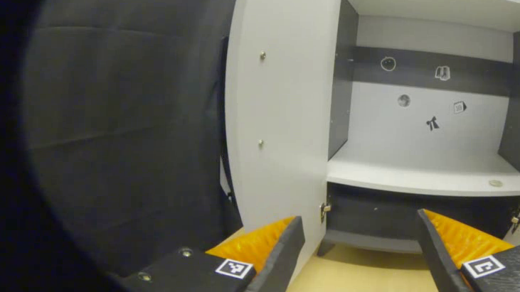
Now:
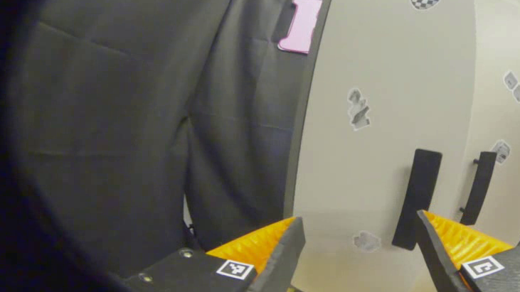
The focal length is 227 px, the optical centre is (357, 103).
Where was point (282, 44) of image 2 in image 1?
hidden
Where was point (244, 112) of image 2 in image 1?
hidden
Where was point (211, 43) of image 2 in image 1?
hidden
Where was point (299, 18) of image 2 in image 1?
out of view
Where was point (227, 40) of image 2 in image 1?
hidden
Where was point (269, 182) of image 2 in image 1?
hidden
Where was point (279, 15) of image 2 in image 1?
out of view
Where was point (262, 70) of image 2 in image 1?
hidden
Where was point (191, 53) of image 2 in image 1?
[217, 25]
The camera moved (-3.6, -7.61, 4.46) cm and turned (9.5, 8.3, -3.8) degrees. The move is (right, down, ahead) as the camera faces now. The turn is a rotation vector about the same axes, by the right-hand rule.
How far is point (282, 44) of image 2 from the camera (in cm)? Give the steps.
In image 1: hidden, so can't triangulate
Depth: about 91.5 cm
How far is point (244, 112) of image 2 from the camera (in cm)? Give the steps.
In image 1: hidden, so can't triangulate
Depth: about 82.6 cm
